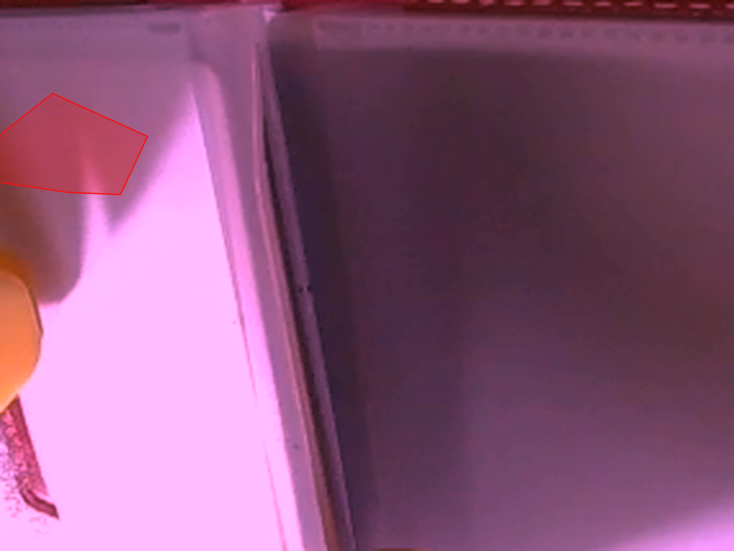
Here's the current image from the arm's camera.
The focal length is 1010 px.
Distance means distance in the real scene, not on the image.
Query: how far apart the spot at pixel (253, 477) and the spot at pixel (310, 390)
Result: 2.7 centimetres.
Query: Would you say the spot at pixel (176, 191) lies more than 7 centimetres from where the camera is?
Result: Yes.
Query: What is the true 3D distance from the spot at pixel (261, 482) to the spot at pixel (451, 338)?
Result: 4.7 centimetres.
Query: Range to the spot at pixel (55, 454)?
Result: 19.0 centimetres.
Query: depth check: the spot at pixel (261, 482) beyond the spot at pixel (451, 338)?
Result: Yes.
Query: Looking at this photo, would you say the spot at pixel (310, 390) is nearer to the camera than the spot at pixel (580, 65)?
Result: No.
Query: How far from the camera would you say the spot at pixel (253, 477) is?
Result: 15.4 centimetres.
